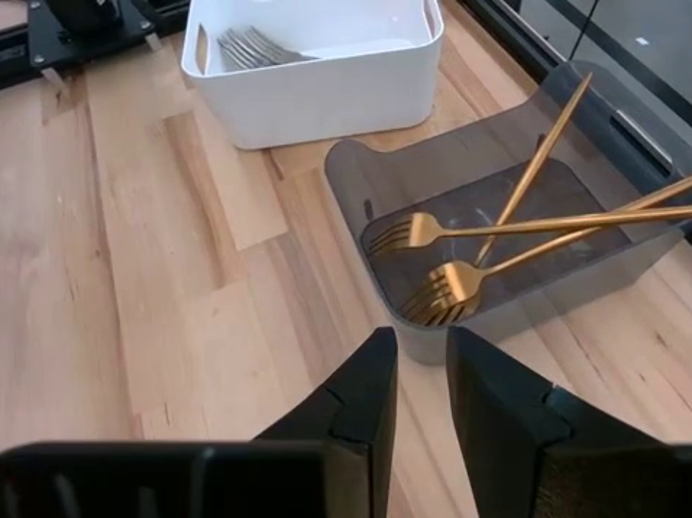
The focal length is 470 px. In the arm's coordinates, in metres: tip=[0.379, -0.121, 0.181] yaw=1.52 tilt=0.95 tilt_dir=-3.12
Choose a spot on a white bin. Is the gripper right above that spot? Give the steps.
White bin: pixel (359, 91)
Spot straight below the gripper: (433, 479)
Offset right in the image ≈ -0.041 m
Offset up in the image ≈ 0.258 m
Image right, in the arm's axes = (cos(yaw), sin(yaw)) = (cos(1.52), sin(1.52)) = (0.051, 0.999)
Image up, in the arm's axes = (-sin(yaw), cos(yaw)) = (-0.999, 0.051)
Move = offset right × image right + offset up × image up = -0.041 × (0.051, 0.999) + 0.258 × (-0.999, 0.051) = (-0.260, -0.028) m
Target = tip + move = (0.379, -0.121) + (-0.260, -0.028) = (0.119, -0.149) m
Length of the move = √((-0.260)² + (-0.028)²) = 0.262 m
Lined up (within 0.02 m)? 0.262 ≥ 0.02, so no
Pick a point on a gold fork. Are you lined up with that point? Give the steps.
Gold fork: pixel (442, 301)
Spot straight below the gripper: (433, 479)
Offset right in the image ≈ 0.010 m
Offset up in the image ≈ 0.095 m
Image right, in the arm's axes = (cos(yaw), sin(yaw)) = (cos(1.52), sin(1.52)) = (0.051, 0.999)
Image up, in the arm's axes = (-sin(yaw), cos(yaw)) = (-0.999, 0.051)
Move = offset right × image right + offset up × image up = 0.010 × (0.051, 0.999) + 0.095 × (-0.999, 0.051) = (-0.094, 0.015) m
Target = tip + move = (0.379, -0.121) + (-0.094, 0.015) = (0.285, -0.106) m
Length of the move = √((-0.094)² + 0.015²) = 0.095 m
Lined up (within 0.02 m)? 0.095 ≥ 0.02, so no
